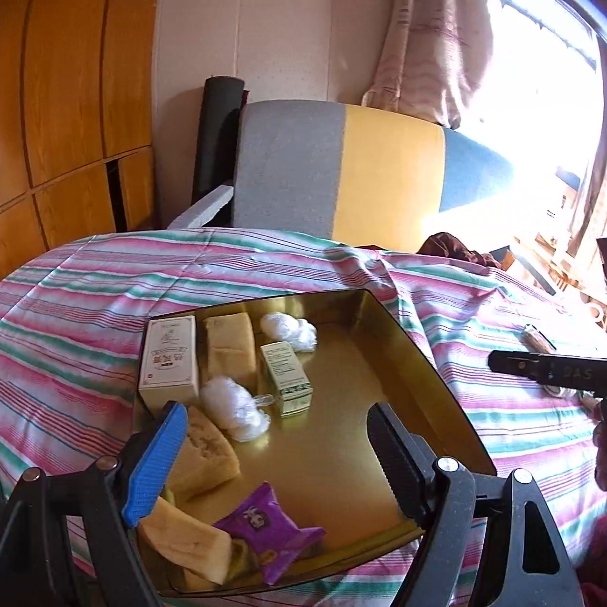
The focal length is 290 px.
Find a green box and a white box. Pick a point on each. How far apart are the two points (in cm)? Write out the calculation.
Green box: at (285, 378), depth ≈ 27.0 cm
White box: at (168, 362), depth ≈ 25.3 cm
Gap across the image ≈ 11.0 cm
Depth gap = 27.0 - 25.3 = 1.7 cm
Total distance = √(gap across the image² + depth gap²) = √(11.0² + 1.7²) = 11.1 cm
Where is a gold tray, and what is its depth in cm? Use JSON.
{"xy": [371, 327], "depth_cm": 35.1}
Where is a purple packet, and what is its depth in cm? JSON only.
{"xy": [271, 523], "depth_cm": 16.1}
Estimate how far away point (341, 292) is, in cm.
34.9
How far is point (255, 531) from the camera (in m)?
0.157
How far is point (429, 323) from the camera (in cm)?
39.4
